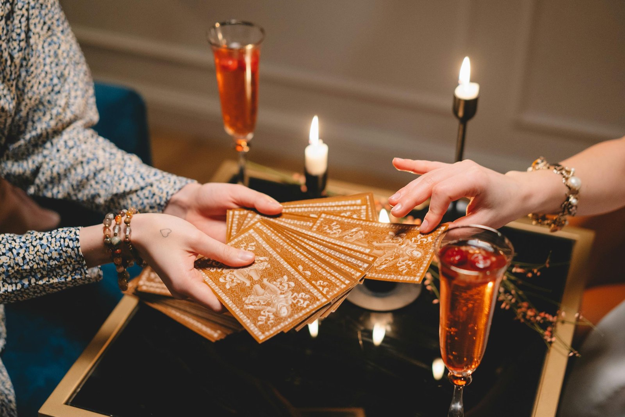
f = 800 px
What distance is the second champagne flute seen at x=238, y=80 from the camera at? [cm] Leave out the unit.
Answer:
89.3
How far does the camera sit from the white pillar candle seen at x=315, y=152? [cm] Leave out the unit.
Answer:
87.0
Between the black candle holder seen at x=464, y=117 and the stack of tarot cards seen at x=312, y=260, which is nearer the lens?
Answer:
stack of tarot cards
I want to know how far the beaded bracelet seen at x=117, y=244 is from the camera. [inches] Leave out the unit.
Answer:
29.8
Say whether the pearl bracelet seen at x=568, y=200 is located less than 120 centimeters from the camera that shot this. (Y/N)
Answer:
Y
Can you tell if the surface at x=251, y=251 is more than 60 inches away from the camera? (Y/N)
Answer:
N
